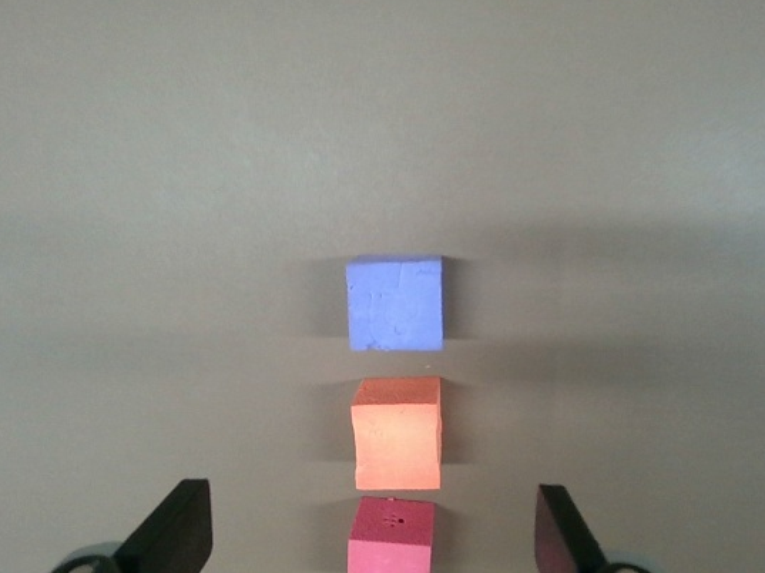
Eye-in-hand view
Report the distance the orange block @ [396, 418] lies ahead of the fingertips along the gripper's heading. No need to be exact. Approx. 21 cm.
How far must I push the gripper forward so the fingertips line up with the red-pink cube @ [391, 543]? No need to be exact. Approx. 22 cm.
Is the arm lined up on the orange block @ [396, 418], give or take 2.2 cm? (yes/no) No.
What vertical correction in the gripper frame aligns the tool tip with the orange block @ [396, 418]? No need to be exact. Down 3 cm.
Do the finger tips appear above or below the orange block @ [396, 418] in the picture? Below.
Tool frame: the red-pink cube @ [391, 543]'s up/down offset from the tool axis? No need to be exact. Down 13 cm.
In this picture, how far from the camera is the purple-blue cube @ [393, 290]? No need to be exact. Approx. 36 cm.
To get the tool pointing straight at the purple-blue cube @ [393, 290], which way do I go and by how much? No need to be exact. Right 0 cm / up 6 cm.
